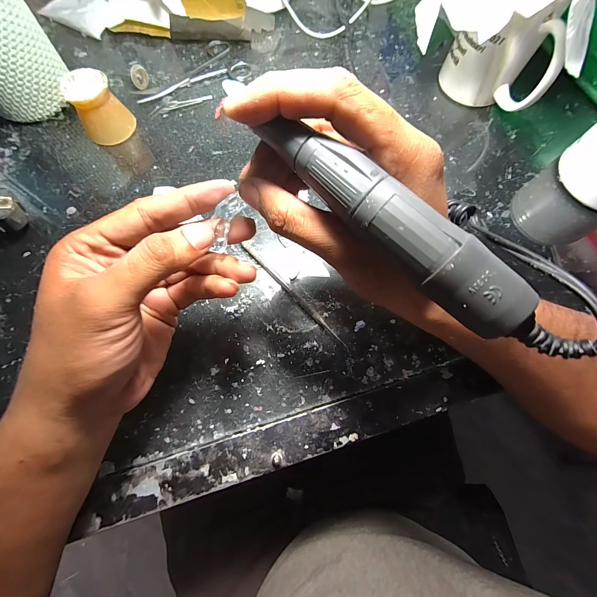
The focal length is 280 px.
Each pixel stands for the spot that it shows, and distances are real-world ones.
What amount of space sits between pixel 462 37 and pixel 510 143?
122mm

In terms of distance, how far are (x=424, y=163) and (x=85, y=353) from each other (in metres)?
0.17

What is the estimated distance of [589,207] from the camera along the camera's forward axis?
0.938 ft

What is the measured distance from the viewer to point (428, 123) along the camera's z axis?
1.058 feet

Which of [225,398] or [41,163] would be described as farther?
[41,163]

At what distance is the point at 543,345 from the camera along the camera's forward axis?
0.349ft

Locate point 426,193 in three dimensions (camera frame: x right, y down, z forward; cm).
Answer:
(5.8, -4.7, 12.7)

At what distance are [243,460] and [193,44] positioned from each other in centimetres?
47.0

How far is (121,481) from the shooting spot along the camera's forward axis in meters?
0.21

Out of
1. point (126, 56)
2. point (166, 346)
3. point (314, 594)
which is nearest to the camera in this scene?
point (166, 346)

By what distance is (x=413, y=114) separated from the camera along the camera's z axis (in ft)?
1.07

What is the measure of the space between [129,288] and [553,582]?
131.2 cm

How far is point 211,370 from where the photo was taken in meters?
0.23

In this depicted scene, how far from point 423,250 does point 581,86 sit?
1.445 feet

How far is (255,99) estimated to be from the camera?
4.52 inches

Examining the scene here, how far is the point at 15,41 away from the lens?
25.2 cm

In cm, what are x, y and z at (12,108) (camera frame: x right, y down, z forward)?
(-28.8, -19.2, 28.4)

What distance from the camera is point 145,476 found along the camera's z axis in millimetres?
212

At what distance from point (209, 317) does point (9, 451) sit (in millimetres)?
140

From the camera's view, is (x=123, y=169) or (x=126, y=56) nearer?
(x=123, y=169)

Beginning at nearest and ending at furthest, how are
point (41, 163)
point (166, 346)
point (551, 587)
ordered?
point (166, 346) → point (41, 163) → point (551, 587)

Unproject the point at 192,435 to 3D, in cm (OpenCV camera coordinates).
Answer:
(-8.3, 10.8, 22.1)

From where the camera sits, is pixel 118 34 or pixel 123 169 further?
pixel 118 34
